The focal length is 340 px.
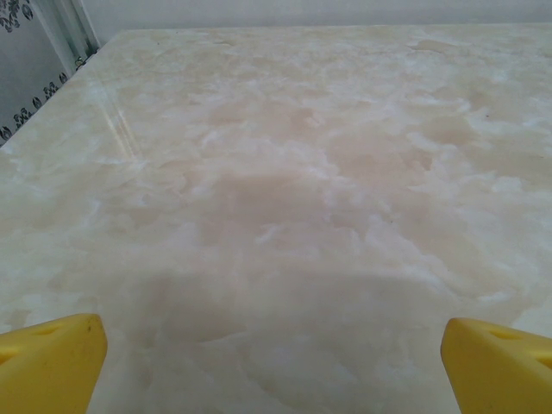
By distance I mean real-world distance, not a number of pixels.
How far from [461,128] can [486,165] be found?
1.60 inches

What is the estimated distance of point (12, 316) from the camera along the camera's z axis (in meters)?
0.17

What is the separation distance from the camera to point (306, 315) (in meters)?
0.16

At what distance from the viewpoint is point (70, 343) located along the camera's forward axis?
80 millimetres

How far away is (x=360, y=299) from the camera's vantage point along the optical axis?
0.17m

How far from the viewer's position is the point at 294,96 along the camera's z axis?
29.3 centimetres

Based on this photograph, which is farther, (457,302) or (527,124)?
(527,124)

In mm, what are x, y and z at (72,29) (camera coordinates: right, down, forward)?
(-245, -223, 415)

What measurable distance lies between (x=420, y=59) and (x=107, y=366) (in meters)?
0.35

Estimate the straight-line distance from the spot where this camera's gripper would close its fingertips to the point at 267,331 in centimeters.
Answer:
7.0

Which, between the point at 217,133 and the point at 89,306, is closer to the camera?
the point at 89,306

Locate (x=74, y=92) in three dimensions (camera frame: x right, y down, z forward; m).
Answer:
(-0.189, -0.113, 0.324)

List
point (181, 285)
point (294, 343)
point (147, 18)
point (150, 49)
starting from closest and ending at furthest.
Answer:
point (294, 343) → point (181, 285) → point (150, 49) → point (147, 18)

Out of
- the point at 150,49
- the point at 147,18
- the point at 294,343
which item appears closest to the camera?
the point at 294,343

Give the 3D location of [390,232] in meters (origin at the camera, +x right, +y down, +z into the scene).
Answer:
(0.068, 0.013, 0.192)

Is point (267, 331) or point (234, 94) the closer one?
point (267, 331)

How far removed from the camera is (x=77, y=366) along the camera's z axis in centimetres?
8.3

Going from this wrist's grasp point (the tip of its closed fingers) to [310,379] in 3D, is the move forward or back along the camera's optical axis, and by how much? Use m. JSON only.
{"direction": "forward", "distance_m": 0.050}

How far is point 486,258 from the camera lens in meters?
0.18

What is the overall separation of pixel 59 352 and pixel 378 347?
12.5 centimetres

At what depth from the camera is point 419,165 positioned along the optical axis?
22.7cm

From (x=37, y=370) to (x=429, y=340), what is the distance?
0.484 ft

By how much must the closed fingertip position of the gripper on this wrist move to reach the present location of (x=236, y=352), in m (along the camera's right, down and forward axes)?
(-0.016, 0.031, 0.060)

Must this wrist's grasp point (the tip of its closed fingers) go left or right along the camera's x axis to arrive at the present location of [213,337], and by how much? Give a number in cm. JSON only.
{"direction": "left", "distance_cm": 2.7}

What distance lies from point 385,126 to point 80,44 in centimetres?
39.8

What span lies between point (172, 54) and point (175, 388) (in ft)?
1.10

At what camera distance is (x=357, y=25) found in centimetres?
38.4
